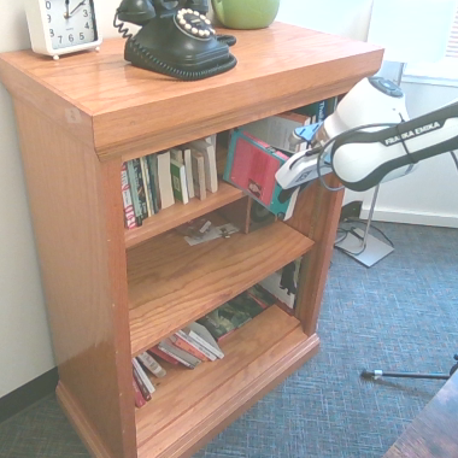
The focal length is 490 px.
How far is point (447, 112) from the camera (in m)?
0.669
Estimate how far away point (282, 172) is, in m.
0.924
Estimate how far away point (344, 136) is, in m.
0.790
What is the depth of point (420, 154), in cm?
70.0
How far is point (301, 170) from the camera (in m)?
0.899
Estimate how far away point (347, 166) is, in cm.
77.0
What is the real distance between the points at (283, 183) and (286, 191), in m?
0.110
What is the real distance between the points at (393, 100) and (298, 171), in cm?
20.6
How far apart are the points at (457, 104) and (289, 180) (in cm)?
33.1
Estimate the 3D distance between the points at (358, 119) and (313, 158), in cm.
11.6
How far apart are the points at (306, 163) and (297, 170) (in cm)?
2.2
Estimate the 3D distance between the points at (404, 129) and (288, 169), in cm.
25.0
